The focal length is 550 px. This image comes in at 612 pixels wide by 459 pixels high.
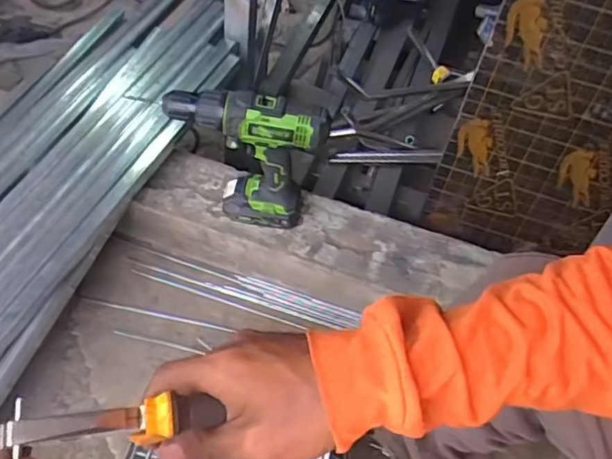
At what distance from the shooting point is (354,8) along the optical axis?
72.15 inches

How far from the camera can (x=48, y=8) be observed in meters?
1.823

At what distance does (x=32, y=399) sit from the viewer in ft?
2.745

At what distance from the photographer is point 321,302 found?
945 millimetres

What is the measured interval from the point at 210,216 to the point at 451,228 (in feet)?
1.470

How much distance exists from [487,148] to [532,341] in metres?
0.656

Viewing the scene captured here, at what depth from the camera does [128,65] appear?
1.035 meters

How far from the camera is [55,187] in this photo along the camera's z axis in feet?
2.841

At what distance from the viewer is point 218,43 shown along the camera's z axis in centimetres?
107.5

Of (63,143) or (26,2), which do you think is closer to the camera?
(63,143)

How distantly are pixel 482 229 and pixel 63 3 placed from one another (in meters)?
1.578

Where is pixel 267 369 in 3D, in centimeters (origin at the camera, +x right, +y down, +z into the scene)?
(-2.1, 7.5, 29.7)

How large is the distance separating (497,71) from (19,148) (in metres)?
0.791

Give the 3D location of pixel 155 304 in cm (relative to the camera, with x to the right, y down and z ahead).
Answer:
(-24.8, 12.3, 91.2)

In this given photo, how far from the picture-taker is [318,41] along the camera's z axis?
6.326ft

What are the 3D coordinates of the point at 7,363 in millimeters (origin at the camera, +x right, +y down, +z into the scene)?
(-402, 180, 742)

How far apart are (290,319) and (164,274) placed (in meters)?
0.230

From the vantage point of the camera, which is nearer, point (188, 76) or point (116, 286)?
point (116, 286)

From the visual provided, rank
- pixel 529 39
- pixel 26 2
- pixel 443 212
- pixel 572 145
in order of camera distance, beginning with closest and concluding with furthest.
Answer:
pixel 529 39
pixel 572 145
pixel 443 212
pixel 26 2

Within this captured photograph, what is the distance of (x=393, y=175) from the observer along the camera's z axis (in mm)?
1269

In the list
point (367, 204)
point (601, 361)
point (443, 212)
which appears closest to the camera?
point (601, 361)

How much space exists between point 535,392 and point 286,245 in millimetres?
599
